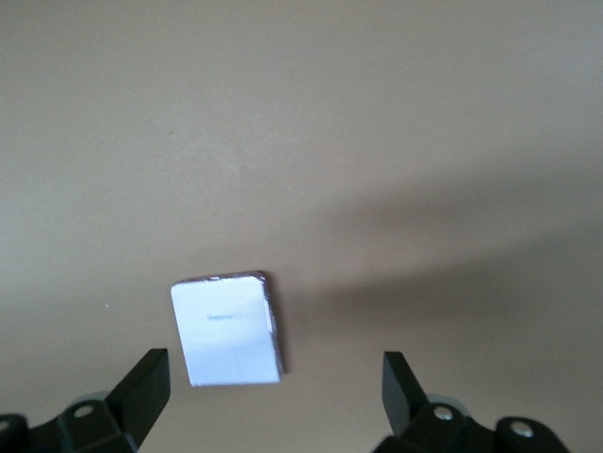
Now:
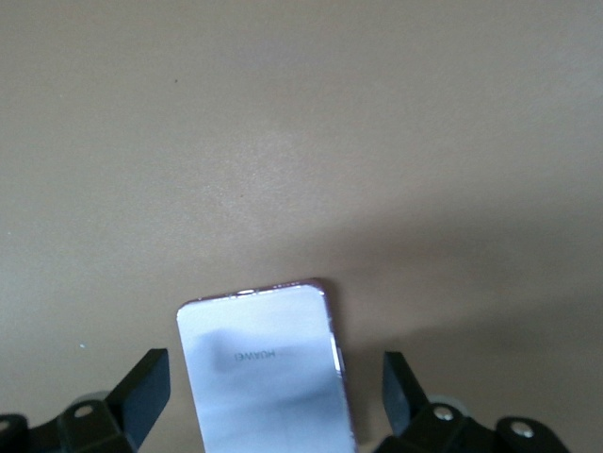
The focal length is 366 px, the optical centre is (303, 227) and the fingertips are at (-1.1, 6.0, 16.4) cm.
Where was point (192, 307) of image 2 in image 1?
[181, 286]
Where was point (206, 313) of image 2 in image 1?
[190, 291]
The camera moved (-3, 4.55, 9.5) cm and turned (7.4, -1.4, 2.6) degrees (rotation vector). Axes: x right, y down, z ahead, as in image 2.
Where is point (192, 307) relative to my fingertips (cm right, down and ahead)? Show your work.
Match in image 1: (181, 286)
Lens distortion: small
Corrected for the turn = (181, 286) rotated by (-7.4, 1.4, -2.6) degrees = (191, 341)
Disparity in y = 341 - 307 = 34 px
Pixels from centre = 341 - 227 = 114 px
Depth = (focal length * move down - pixels from centre * move ahead) / disparity = (366 * 4.55 - 114 * 9.5) / 34 = (1665.3 - 1083) / 34 = 582.3 / 34 = 17.1 cm
Right of the camera = (x - centre x) * depth / focal length = (192 - 303) * 17.1 / 366 = -5.2 cm
Down from the camera = (y - centre y) * depth / focal length = (307 - 227) * 17.1 / 366 = 3.7 cm
From the fingertips = (right, down, depth) - fingertips = (-5.2, 3.7, 17.1) - (-1.1, 6.0, 16.4) = (-4.1, -2.3, 0.7) cm
Would the fingertips close on that exact spot? no
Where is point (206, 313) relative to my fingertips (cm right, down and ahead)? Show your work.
Match in image 1: (190, 291)
Lens distortion: small
Corrected for the turn = (190, 291) rotated by (-7.4, 1.4, -2.6) degrees = (200, 346)
Disparity in y = 346 - 313 = 33 px
Pixels from centre = 346 - 227 = 119 px
Depth = (focal length * move down - pixels from centre * move ahead) / disparity = (366 * 4.55 - 119 * 9.5) / 33 = (1665.3 - 1130.5) / 33 = 534.8 / 33 = 16.2 cm
Right of the camera = (x - centre x) * depth / focal length = (206 - 303) * 16.2 / 366 = -4.3 cm
Down from the camera = (y - centre y) * depth / focal length = (313 - 227) * 16.2 / 366 = 3.8 cm
From the fingertips = (right, down, depth) - fingertips = (-4.3, 3.8, 16.2) - (-1.1, 6.0, 16.4) = (-3.2, -2.2, -0.2) cm
Would the fingertips close on that exact spot? no
